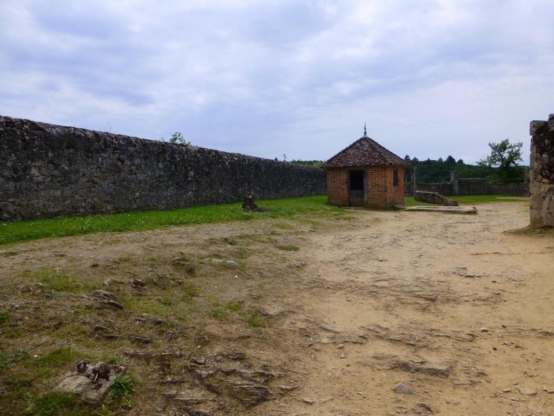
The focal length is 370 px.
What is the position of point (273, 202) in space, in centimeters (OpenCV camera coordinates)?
(-17, -25, 1789)

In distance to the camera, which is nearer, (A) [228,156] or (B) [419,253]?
(B) [419,253]

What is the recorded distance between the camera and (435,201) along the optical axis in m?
24.0

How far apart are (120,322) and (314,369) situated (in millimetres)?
2102

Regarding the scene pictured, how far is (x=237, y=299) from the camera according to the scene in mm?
5137

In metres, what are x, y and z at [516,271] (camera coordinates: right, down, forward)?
(4.19, 1.11, 6.45)

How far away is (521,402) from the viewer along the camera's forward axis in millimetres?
3148

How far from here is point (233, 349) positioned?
387 cm

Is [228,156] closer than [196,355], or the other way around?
[196,355]

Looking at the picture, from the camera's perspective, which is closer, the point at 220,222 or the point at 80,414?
the point at 80,414

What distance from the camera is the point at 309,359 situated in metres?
3.90

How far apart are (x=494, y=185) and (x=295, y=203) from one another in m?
26.6

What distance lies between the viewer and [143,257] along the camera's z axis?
6148mm

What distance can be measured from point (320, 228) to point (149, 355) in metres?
8.48

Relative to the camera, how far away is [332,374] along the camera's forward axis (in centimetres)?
365

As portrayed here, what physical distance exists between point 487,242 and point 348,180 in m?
11.0

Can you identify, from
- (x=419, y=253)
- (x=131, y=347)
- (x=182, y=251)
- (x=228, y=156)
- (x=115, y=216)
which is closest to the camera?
(x=131, y=347)

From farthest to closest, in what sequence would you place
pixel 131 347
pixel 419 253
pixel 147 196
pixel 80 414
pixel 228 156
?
pixel 228 156
pixel 147 196
pixel 419 253
pixel 131 347
pixel 80 414

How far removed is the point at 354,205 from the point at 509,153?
80.4 ft

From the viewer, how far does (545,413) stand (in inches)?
118

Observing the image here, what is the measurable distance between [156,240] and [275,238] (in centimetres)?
294

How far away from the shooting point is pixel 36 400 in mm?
2668

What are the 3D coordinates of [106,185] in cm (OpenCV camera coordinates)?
(-514, -68, 1113)
